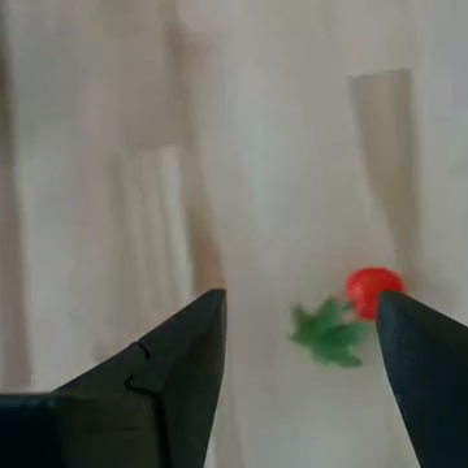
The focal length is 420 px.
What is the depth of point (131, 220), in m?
0.217
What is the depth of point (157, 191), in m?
0.218
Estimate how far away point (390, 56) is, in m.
0.218
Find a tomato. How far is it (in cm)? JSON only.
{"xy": [375, 280], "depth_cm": 19.8}
